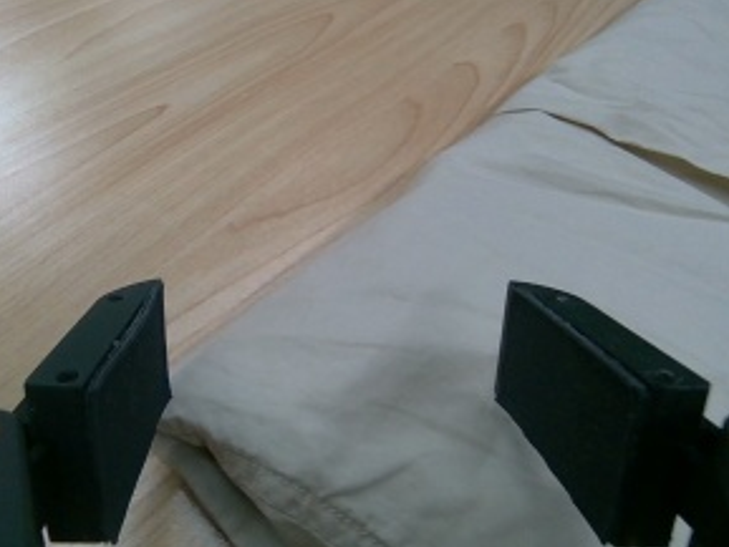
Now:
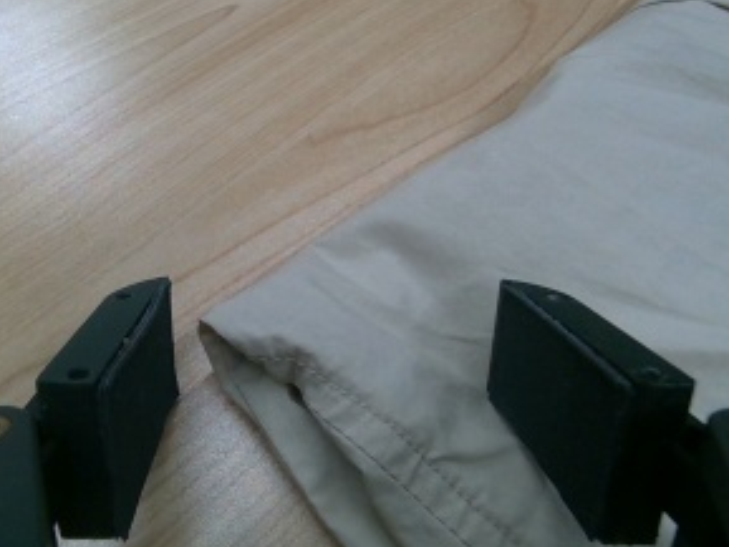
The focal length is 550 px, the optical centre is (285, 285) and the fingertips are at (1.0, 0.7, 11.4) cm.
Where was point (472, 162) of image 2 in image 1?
[375, 235]
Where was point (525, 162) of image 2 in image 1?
[419, 230]
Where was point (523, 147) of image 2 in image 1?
[416, 220]
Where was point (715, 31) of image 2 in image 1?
[550, 135]
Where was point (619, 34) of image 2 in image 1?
[482, 134]
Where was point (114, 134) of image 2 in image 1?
[59, 224]
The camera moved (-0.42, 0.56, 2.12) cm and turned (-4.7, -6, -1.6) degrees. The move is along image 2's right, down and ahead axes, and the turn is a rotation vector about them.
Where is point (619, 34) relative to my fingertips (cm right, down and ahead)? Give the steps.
In image 1: (482, 134)
Lens distortion: small
Corrected for the turn = (482, 134) rotated by (4.7, 6, 1.6) degrees = (561, 83)
Shift in x = 561 - 619 = -58 px
Pixels from centre = 561 - 285 = 276 px
Depth = (focal length * move right - pixels from centre * move ahead) / shift = (550 * (-0.42) - 276 * 2.12) / (-58) = (-231 - 585.12) / (-58) = -816.12 / (-58) = 14.1 cm
Right of the camera ~ 8.7 cm
Down from the camera ~ -6.5 cm
From the fingertips = (right, down, depth) - fingertips = (8.7, -6.5, 14.1) - (1.0, 0.7, 11.4) = (7.7, -7.2, 2.7) cm
Between the fingers? no
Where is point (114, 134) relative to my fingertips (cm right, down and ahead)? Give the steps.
In image 1: (59, 224)
Lens distortion: small
Corrected for the turn = (59, 224) rotated by (4.7, 6, 1.6) degrees = (124, 175)
Shift in y = 175 - 134 = 41 px
Pixels from centre = 175 - 285 = -110 px
Depth = (focal length * move down - pixels from centre * move ahead) / shift = (550 * 0.56 - (-110) * 2.12) / 41 = (308 - (-233.2)) / 41 = 541.2 / 41 = 13.2 cm
Right of the camera = (x - centre x) * depth / focal length = (114 - 285) * 13.2 / 550 = -4.1 cm
Down from the camera = (y - centre y) * depth / focal length = (134 - 285) * 13.2 / 550 = -3.6 cm
From the fingertips = (right, down, depth) - fingertips = (-4.1, -3.6, 13.2) - (1.0, 0.7, 11.4) = (-5.1, -4.3, 1.8) cm
Between the fingers? no
